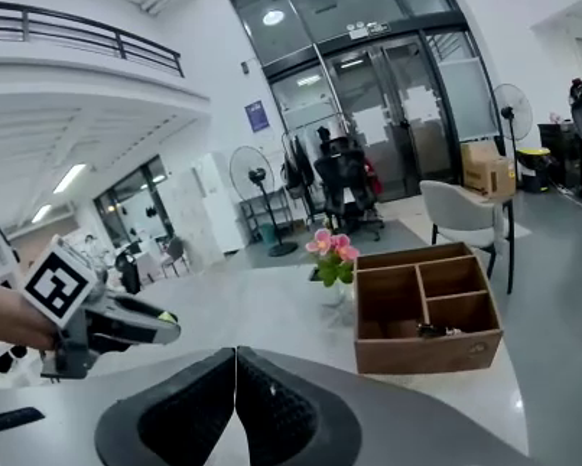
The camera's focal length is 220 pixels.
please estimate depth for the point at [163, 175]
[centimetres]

Roughly 424.3 cm.

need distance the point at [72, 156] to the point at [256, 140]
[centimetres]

Roughly 318.5 cm.

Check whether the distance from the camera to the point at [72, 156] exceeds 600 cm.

No.

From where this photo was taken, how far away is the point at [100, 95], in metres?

Roughly 1.396 m.

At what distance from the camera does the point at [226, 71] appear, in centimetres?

Roughly 307.9 cm.

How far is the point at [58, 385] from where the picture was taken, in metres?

Roughly 0.301 m.

